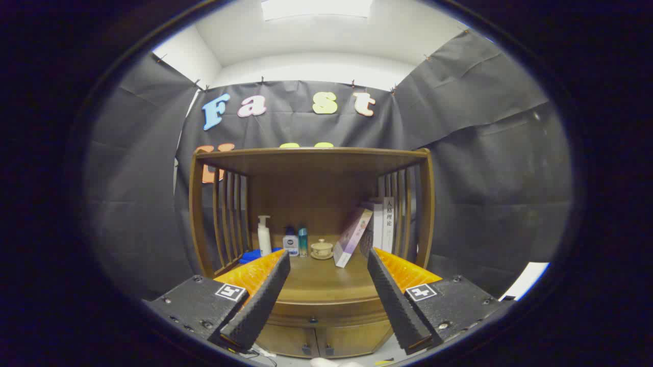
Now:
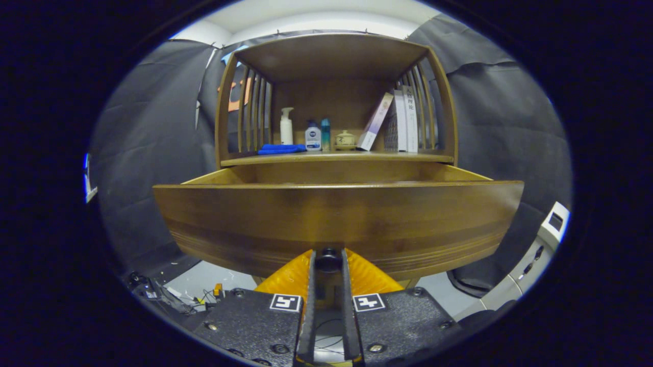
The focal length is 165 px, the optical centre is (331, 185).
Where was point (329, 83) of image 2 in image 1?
[307, 181]
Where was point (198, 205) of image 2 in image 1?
out of view
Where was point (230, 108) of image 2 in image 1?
[208, 178]
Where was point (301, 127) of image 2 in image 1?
[279, 230]
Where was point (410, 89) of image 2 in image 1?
[392, 202]
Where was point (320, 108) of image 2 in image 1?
[296, 211]
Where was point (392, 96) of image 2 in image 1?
[371, 212]
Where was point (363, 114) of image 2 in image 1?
[341, 220]
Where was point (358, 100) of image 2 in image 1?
[337, 202]
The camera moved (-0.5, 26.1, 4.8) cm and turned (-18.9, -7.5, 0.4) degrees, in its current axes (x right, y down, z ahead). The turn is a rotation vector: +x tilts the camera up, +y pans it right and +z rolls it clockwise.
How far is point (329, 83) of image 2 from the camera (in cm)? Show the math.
Same point in image 1: (307, 181)
Lens distortion: too large to triangulate
Estimated depth ≈ 55.2 cm
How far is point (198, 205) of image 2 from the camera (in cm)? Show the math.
Same point in image 1: out of view, so can't triangulate
Estimated depth ≈ 14.0 cm
